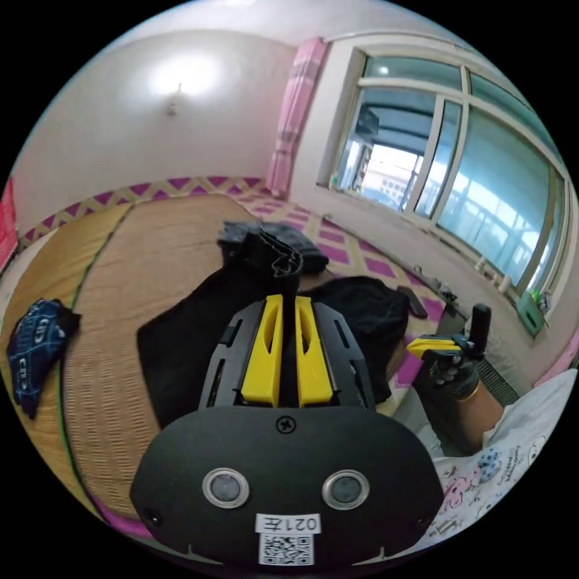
Of the point at (305, 245) and the point at (422, 204), the shallower in depth is the point at (305, 245).
Of the point at (324, 354) and the point at (190, 218), the shallower in depth is the point at (324, 354).
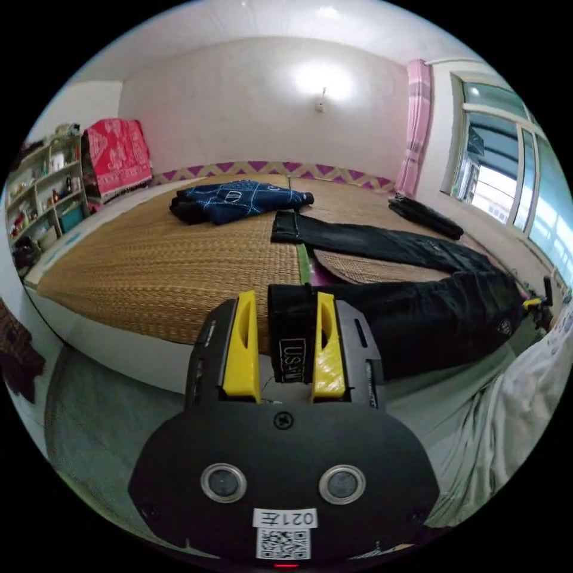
Of the point at (413, 190) and the point at (379, 180), the shallower in depth is the point at (413, 190).
Of the point at (264, 169) and the point at (168, 236), the shallower in depth is the point at (168, 236).
